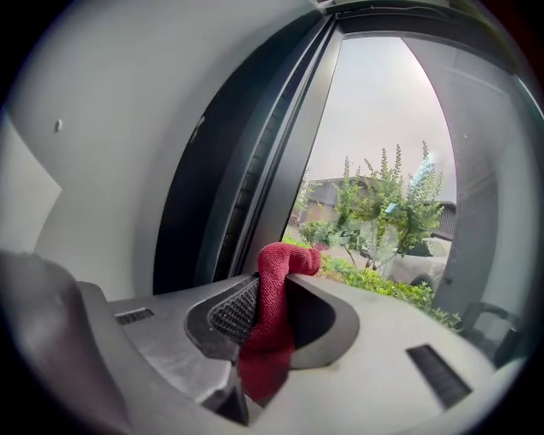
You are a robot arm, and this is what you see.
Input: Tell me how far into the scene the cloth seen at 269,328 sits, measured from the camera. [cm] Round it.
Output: ~7 centimeters
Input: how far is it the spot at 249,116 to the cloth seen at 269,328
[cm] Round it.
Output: ~18 centimeters
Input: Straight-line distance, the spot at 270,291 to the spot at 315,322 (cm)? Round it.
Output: ~4 centimeters
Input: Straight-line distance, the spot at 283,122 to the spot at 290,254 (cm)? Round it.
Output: ~12 centimeters
